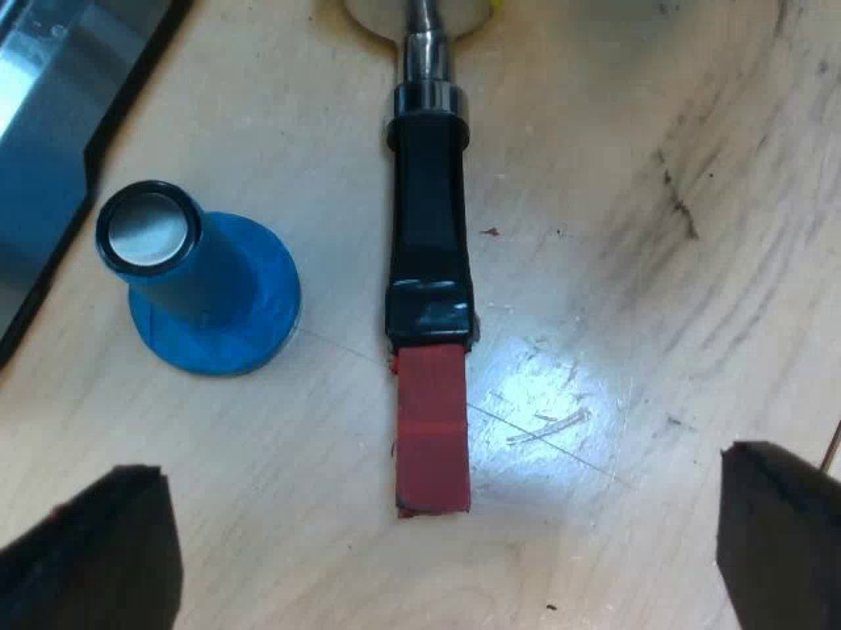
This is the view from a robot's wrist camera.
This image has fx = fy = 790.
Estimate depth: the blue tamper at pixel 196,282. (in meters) 0.199 m
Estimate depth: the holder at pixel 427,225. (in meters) 0.233 m
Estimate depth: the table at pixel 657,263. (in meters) 0.256 m
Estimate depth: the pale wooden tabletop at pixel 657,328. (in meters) 0.253 m
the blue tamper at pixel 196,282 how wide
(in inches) 1.9 in
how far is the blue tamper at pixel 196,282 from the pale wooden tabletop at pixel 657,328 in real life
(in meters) 0.141 m
